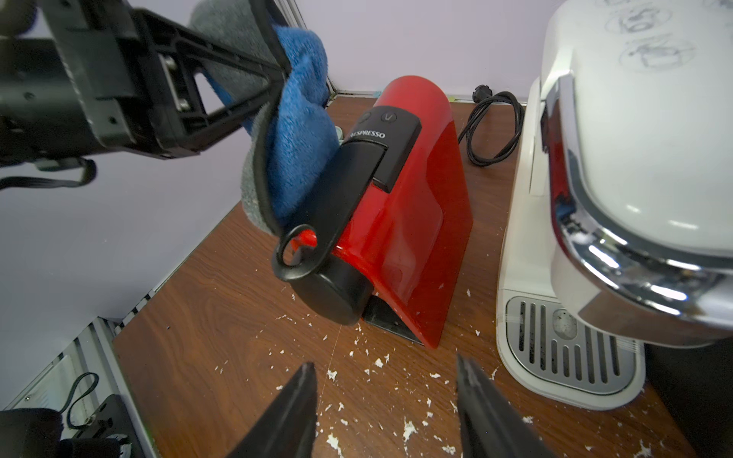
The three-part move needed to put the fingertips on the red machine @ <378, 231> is 0.0 cm right, 1.2 cm up and 8.8 cm forward.
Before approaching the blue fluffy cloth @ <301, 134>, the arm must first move 5.2 cm left and 6.5 cm up.
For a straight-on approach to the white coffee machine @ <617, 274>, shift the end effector 8.0 cm right and 3.7 cm up.
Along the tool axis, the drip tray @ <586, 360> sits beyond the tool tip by 9.4 cm.
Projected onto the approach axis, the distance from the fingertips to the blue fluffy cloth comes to 12.0 cm.
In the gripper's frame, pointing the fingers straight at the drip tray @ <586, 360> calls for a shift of 18.4 cm right and 10.9 cm down.
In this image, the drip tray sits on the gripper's right.
